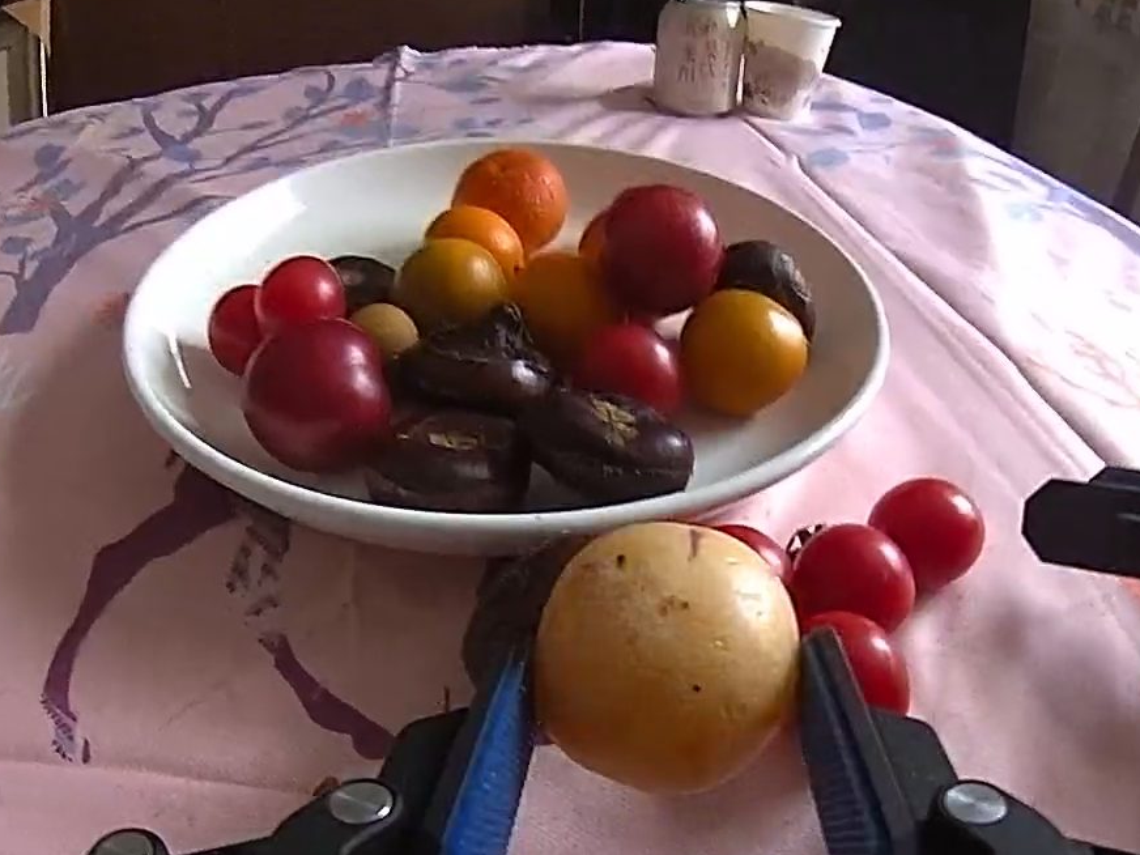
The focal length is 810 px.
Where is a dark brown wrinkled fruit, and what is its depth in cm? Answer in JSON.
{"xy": [607, 446], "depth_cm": 18.2}
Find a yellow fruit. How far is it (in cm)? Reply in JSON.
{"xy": [664, 658], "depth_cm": 10.7}
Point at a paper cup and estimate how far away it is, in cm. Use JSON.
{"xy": [788, 38], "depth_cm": 53.3}
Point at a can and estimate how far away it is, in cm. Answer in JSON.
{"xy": [701, 26], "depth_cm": 52.2}
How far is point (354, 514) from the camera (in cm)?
16.2
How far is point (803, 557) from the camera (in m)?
0.188
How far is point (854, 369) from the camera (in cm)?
24.2
